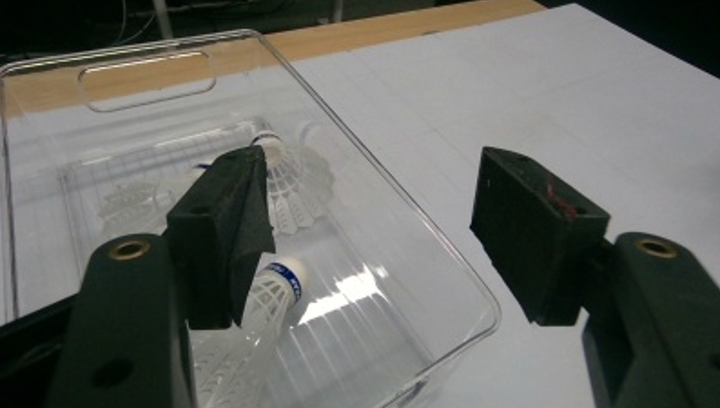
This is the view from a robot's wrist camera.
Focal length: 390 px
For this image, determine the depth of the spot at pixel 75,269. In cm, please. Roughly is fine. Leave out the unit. 22
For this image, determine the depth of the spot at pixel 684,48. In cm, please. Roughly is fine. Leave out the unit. 56
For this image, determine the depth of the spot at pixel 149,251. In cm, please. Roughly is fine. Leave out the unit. 7
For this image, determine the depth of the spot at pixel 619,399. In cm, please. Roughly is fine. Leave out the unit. 6
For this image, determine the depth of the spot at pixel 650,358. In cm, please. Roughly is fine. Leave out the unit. 6
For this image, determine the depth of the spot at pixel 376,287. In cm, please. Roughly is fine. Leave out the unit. 24
